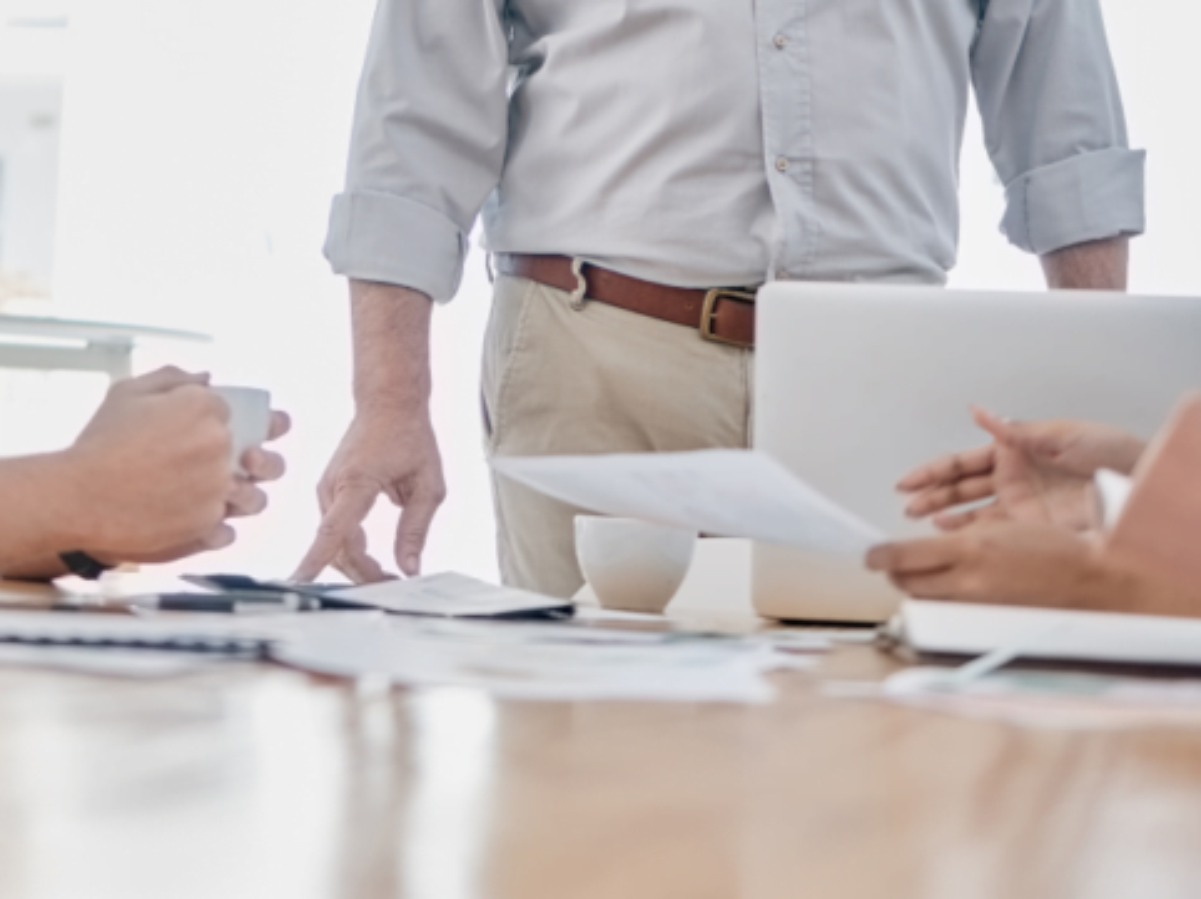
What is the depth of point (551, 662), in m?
1.081
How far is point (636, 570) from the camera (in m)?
1.724
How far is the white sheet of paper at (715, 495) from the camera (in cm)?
123.9
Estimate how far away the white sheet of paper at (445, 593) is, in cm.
148.1
